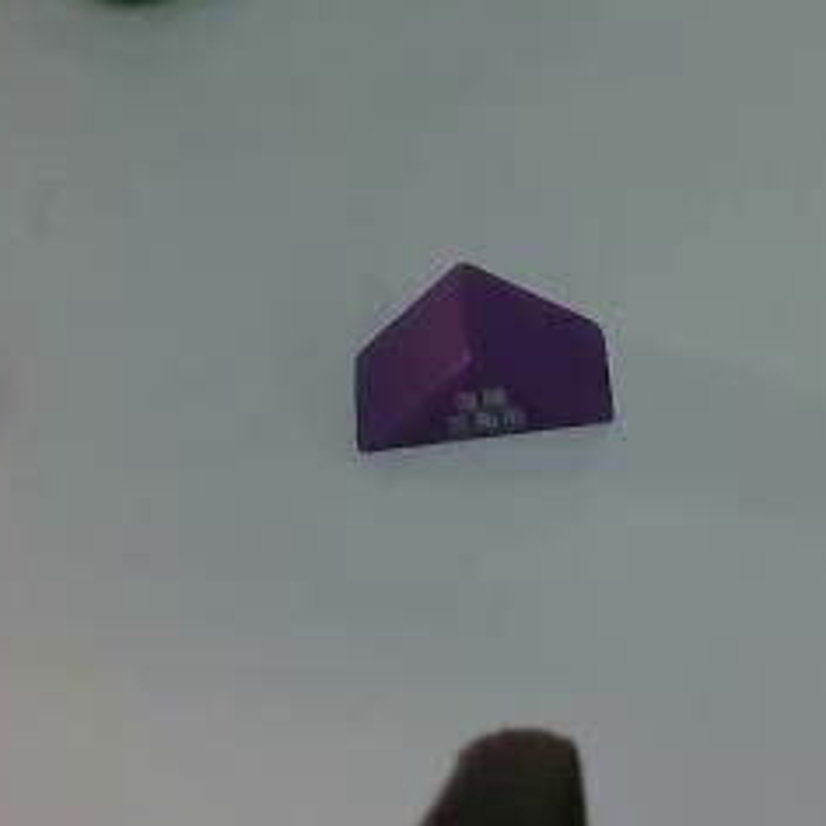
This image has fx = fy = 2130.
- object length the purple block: 5.6 cm
